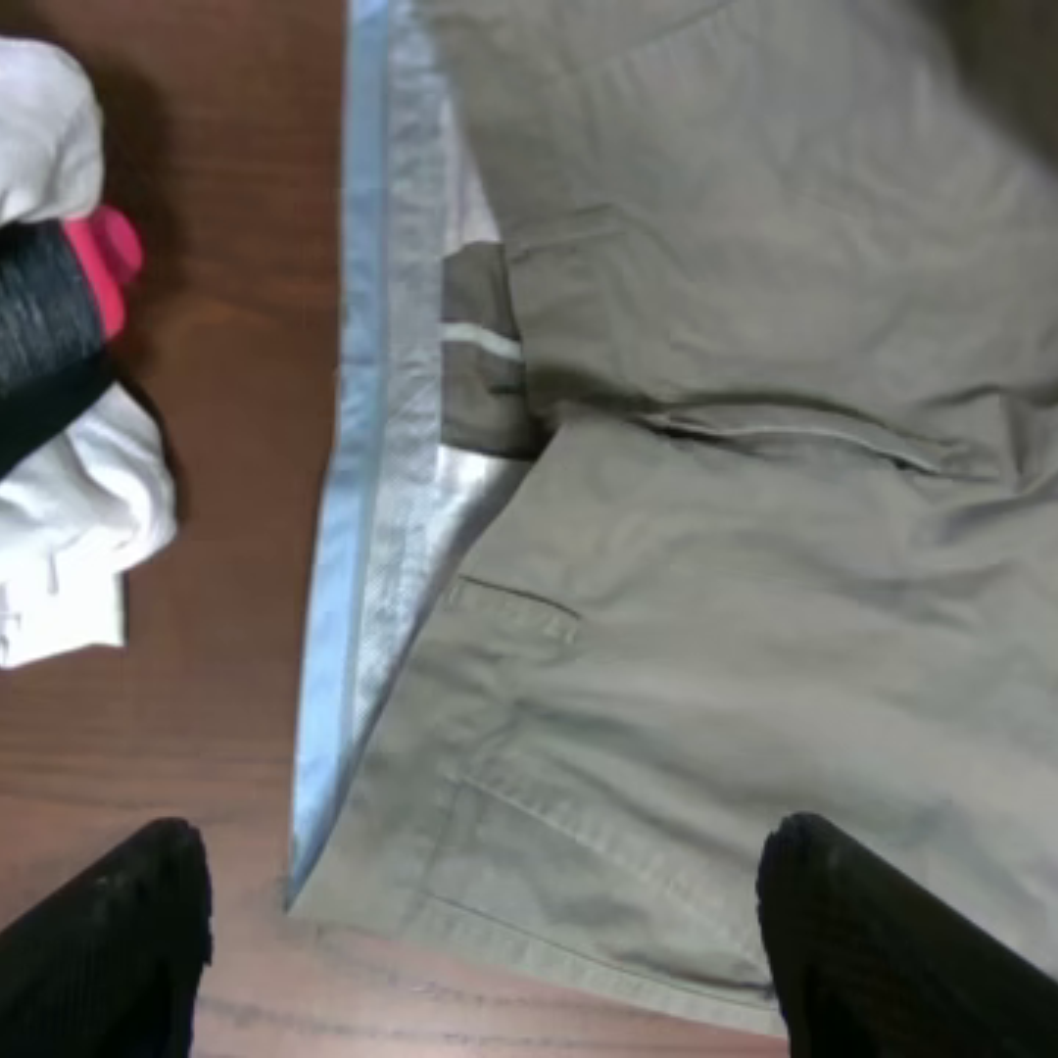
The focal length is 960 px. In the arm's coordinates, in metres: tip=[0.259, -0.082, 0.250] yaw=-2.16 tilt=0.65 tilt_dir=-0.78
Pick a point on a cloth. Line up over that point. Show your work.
Cloth: at (941, 571)
Going straight down, the gripper lands at: (382, 750)
Error right in the image ~ 0.226 m
Error up in the image ~ 0.072 m
Image right, in the arm's axes = (cos(yaw), sin(yaw)) = (cos(-2.16), sin(-2.16)) = (-0.556, -0.831)
Image up, in the arm's axes = (-sin(yaw), cos(yaw)) = (0.831, -0.556)
Move = error right * image right + error up * image up = 0.226 * (-0.556, -0.831) + 0.072 * (0.831, -0.556) = (-0.066, -0.228) m
New position = tip + move = (0.259, -0.082) + (-0.066, -0.228) = (0.193, -0.310) m
Distance to move = sqrt((-0.066)**2 + (-0.228)**2) = 0.237 m
Lined up before moving (within 0.02 m)? 0.237 >= 0.02, so no
